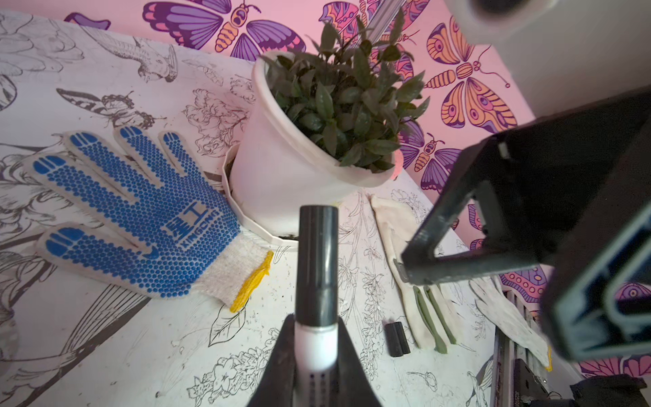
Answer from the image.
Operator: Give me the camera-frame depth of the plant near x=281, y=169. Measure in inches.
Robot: About 7.9 in.
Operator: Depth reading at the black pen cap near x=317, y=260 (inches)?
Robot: 2.7 in, roughly.
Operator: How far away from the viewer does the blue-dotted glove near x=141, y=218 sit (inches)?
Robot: Estimated at 8.3 in.
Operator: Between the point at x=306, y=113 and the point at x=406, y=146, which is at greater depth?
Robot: It's the point at x=406, y=146.
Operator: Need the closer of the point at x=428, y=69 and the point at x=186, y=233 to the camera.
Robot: The point at x=186, y=233 is closest.
